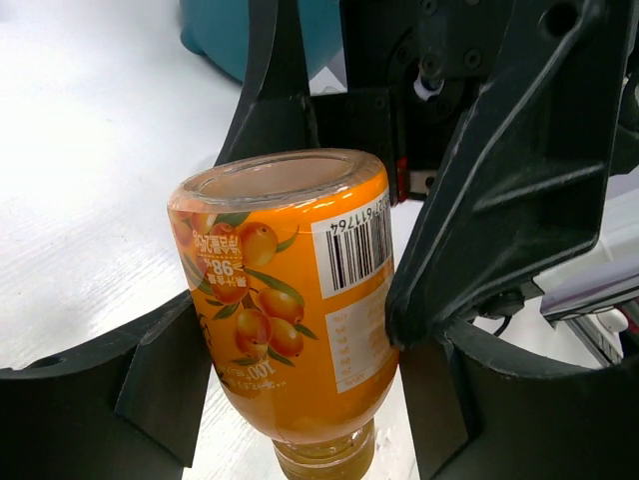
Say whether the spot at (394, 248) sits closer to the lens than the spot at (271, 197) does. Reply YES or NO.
NO
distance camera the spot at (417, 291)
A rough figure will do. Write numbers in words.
nine centimetres
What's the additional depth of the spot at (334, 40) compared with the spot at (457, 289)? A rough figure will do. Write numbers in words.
thirty-six centimetres
